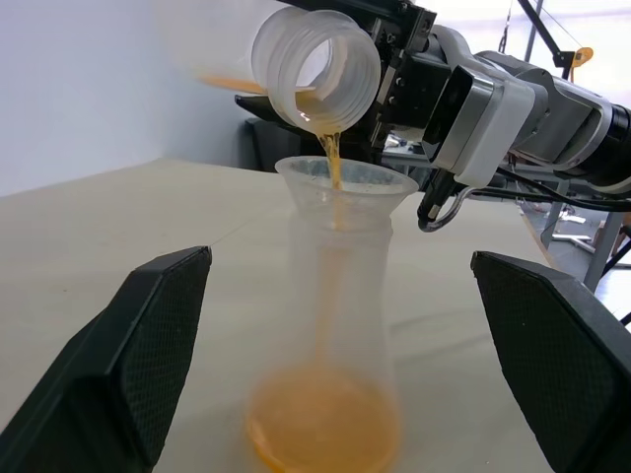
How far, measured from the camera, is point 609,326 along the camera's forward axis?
62 millimetres

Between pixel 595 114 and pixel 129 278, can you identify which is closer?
pixel 129 278

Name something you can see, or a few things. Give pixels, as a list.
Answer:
- funnel [345, 183]

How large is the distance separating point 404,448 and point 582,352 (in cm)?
17.9

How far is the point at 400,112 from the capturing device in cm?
17.2

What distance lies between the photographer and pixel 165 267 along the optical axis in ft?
0.26

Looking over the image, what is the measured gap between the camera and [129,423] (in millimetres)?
61

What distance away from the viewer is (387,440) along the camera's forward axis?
0.21 metres

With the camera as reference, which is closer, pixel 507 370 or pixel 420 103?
pixel 507 370

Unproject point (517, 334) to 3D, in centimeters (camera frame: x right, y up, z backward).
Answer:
(4.2, -2.0, -7.9)

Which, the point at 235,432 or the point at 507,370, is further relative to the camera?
the point at 235,432

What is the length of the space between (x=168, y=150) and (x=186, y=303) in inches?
32.05

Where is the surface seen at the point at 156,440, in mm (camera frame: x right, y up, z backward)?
(-28, -36, -68)

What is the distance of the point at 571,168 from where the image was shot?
0.880 feet

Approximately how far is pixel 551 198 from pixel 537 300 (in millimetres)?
289

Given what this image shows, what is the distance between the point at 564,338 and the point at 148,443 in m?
0.07

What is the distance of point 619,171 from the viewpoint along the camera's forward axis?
0.872ft

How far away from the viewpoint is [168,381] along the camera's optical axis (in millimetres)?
72
